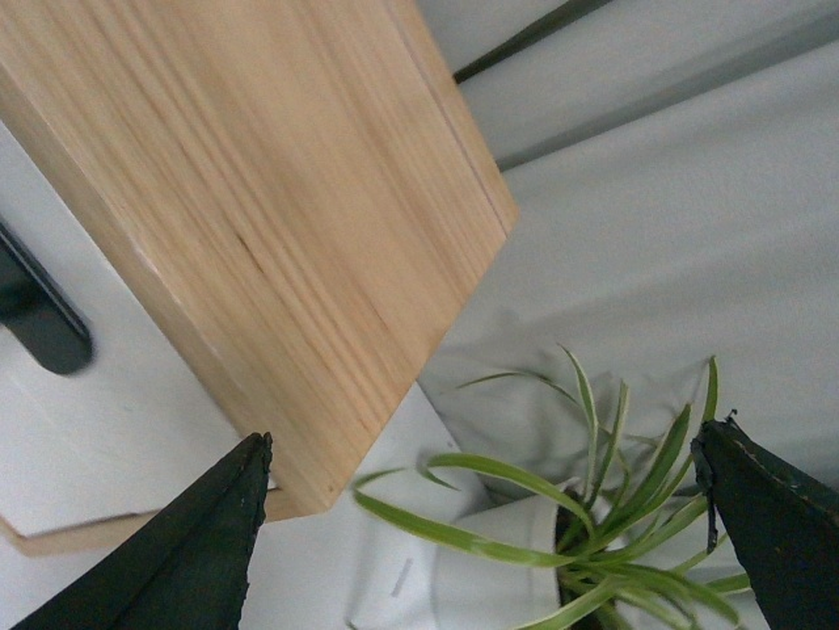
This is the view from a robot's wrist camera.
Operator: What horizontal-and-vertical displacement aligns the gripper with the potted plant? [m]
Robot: right by 0.093 meters and down by 0.280 meters
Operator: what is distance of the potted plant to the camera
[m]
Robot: 0.391 meters
